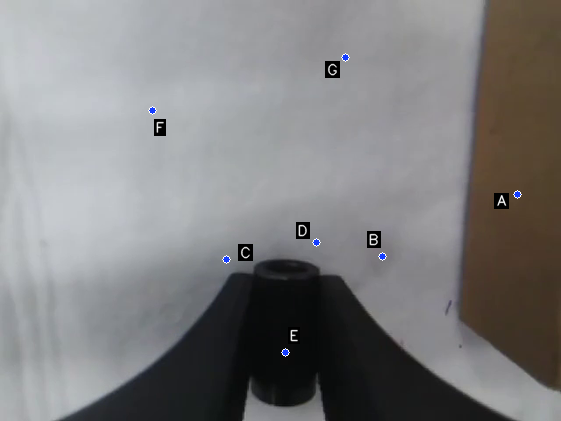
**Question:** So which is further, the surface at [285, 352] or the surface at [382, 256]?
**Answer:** the surface at [382, 256]

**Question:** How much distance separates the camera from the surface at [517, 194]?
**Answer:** 104mm

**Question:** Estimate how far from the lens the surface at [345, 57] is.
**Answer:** 120mm

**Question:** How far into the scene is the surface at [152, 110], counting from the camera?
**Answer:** 115mm

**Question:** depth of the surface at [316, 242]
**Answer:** 127mm

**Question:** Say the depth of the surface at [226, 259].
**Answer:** 123mm

